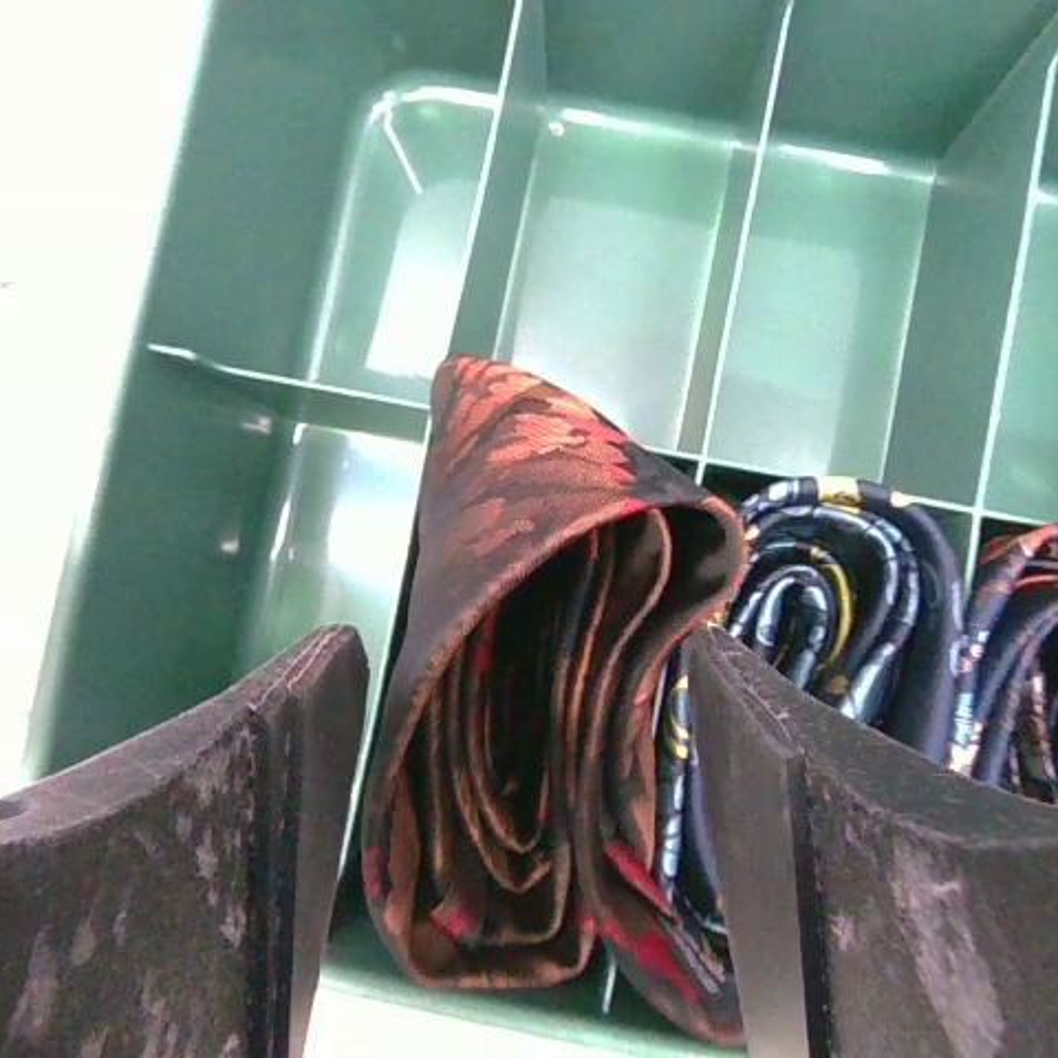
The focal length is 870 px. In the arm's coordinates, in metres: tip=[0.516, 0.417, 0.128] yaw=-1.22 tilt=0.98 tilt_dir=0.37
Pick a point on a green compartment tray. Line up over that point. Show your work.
Green compartment tray: pixel (924, 243)
Where the gripper would land: (530, 646)
Error right in the image ≈ 0.111 m
Error up in the image ≈ 0.114 m
Image right, in the arm's axes = (cos(yaw), sin(yaw)) = (cos(-1.22), sin(-1.22)) = (0.344, -0.939)
Image up, in the arm's axes = (-sin(yaw), cos(yaw)) = (0.939, 0.344)
Move = error right · image right + error up · image up = 0.111 · (0.344, -0.939) + 0.114 · (0.939, 0.344) = (0.145, -0.065) m
Target = tip + move = (0.516, 0.417) + (0.145, -0.065) = (0.661, 0.352) m
Distance to move = √(0.145² + (-0.065)²) = 0.159 m
Lined up before the move (within 0.02 m)? 0.159 ≥ 0.02, so no
